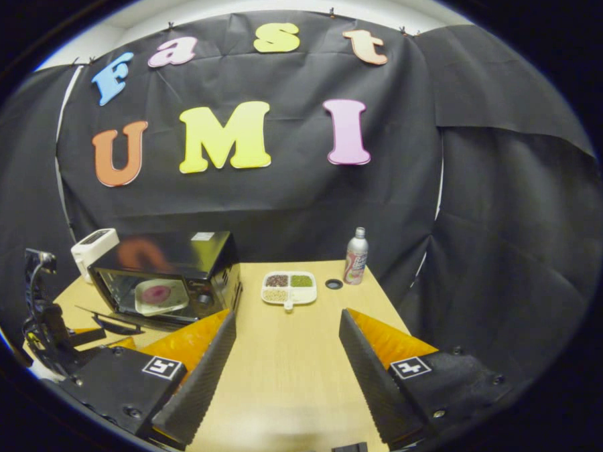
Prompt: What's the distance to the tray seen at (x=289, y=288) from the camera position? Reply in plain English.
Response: Estimated at 0.597 m.

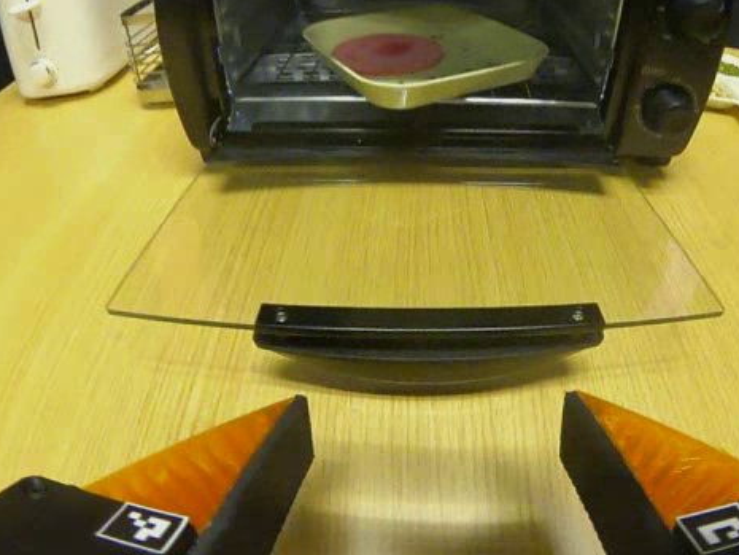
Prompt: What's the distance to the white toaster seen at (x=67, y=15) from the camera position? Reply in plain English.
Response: Estimated at 0.343 m.

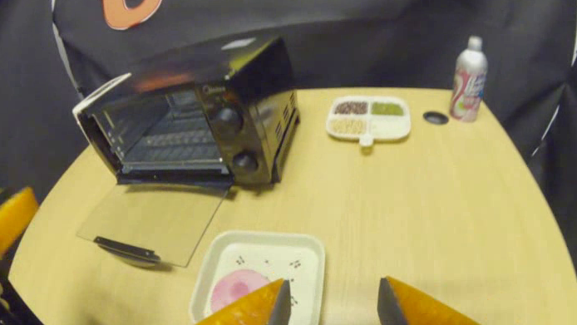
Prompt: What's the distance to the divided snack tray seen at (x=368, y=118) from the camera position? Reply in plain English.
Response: Estimated at 0.481 m.

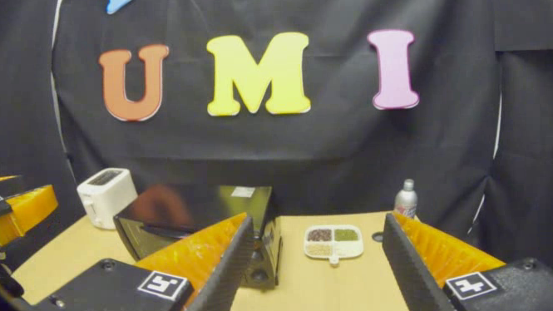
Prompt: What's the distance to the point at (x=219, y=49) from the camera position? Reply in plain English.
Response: Estimated at 0.822 m.

